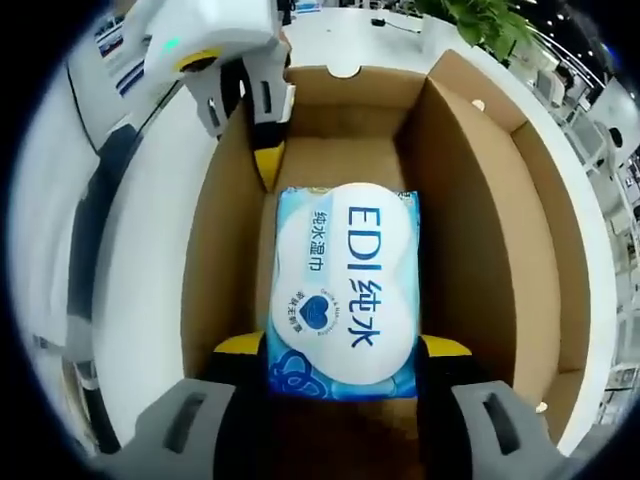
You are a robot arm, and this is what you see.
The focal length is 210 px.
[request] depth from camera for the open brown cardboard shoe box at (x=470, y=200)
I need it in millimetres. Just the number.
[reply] 107
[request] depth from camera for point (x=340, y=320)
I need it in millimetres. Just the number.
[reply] 98
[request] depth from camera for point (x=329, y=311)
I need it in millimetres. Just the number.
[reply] 100
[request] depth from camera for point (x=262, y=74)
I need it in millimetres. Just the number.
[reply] 105
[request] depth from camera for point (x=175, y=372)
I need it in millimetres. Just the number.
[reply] 134
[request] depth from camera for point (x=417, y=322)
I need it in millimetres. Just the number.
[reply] 100
